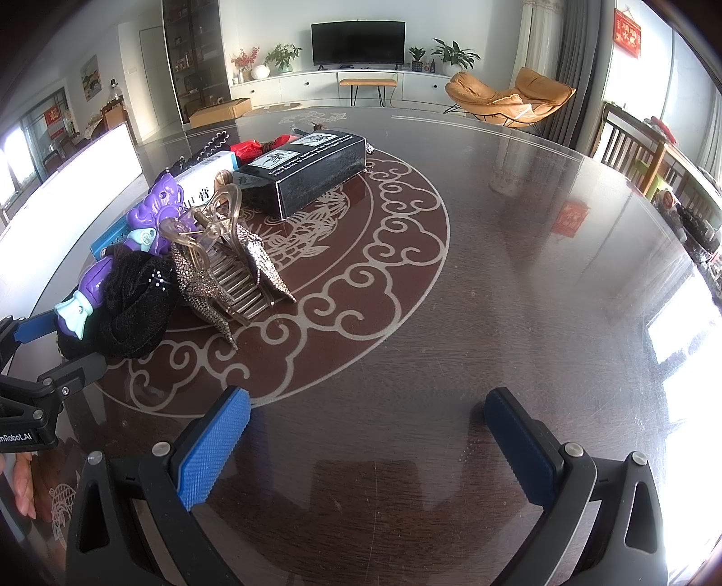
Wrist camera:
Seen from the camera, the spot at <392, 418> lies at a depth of 0.10 m.
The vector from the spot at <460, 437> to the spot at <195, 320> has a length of 0.14 m.
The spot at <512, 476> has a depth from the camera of 0.09 m.
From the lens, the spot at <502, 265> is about 0.16 m away.
